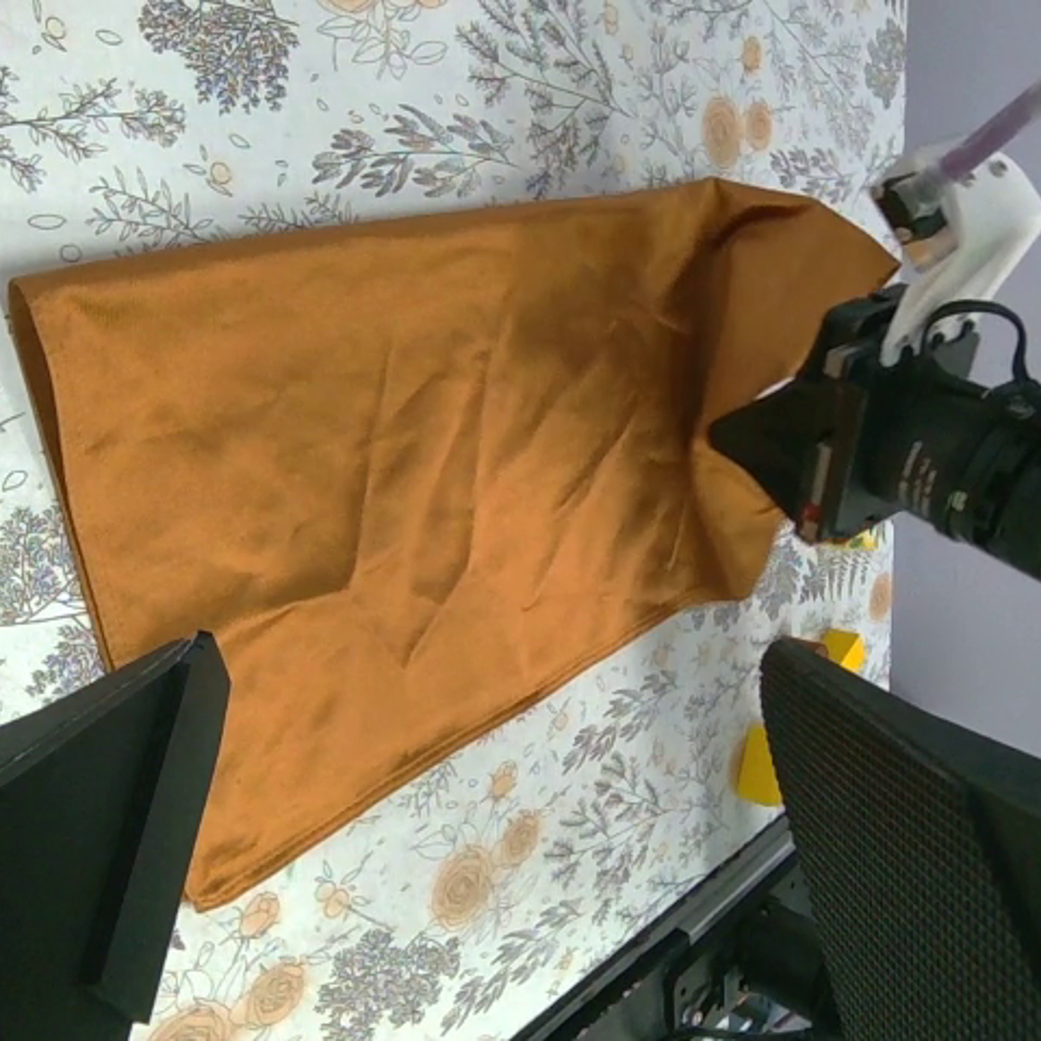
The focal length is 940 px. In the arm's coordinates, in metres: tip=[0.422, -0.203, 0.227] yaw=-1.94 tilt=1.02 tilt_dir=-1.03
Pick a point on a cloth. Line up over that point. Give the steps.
Cloth: pixel (395, 482)
Spot straight below the gripper: (25, 525)
Gap right in the picture ≈ 0.148 m
Gap up in the picture ≈ 0.006 m
Picture right, in the arm's axes = (cos(yaw), sin(yaw)) = (cos(-1.94), sin(-1.94)) = (-0.361, -0.933)
Picture up, in the arm's axes = (-sin(yaw), cos(yaw)) = (0.933, -0.361)
Move = gap right × picture right + gap up × picture up = 0.148 × (-0.361, -0.933) + 0.006 × (0.933, -0.361) = (-0.048, -0.140) m
New position = tip + move = (0.422, -0.203) + (-0.048, -0.140) = (0.374, -0.343) m
Distance to move = √((-0.048)² + (-0.140)²) = 0.148 m
Already lined up (within 0.02 m)? 0.148 ≥ 0.02, so no
